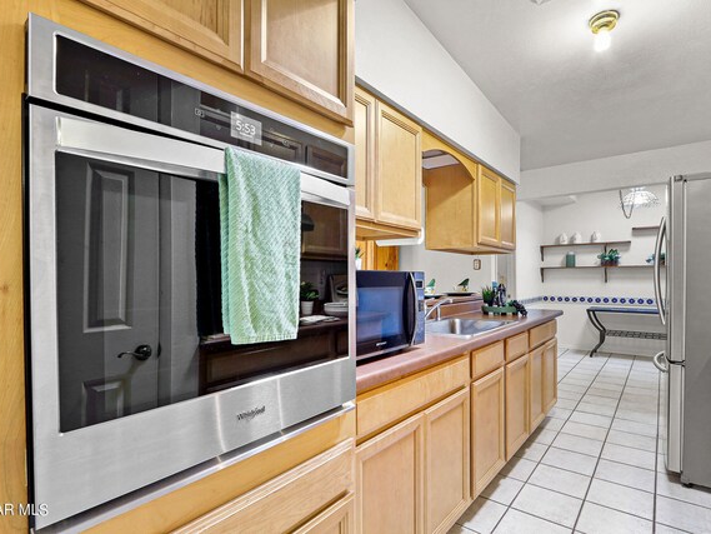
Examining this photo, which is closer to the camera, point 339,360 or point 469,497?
point 339,360

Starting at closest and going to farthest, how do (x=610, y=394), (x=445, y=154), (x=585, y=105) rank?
(x=445, y=154)
(x=585, y=105)
(x=610, y=394)

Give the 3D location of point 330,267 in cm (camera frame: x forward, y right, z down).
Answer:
(99, -6, 0)

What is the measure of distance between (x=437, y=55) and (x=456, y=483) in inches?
86.6

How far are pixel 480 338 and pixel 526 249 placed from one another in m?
4.40

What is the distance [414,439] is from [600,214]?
581 centimetres

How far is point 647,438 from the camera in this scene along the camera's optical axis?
8.98 feet

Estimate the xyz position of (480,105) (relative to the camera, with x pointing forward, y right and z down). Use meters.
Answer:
(2.68, 0.89, -1.15)

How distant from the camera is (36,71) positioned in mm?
535

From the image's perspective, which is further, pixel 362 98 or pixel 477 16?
pixel 477 16

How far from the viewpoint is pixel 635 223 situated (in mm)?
5472

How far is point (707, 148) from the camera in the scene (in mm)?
3348

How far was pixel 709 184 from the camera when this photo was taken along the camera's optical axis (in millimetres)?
2044

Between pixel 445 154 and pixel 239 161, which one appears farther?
pixel 445 154

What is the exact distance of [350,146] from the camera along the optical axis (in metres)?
1.06

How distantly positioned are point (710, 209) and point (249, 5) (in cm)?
251

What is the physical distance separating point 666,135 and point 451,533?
3657mm

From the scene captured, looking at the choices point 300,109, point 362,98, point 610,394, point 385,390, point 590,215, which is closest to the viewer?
point 300,109

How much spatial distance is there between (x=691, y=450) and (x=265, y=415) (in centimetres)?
255

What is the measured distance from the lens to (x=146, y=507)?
647mm

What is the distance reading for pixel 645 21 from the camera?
194cm

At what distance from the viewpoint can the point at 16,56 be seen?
542 mm

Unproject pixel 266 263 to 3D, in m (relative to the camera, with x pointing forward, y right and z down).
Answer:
(0.79, -0.18, -0.01)
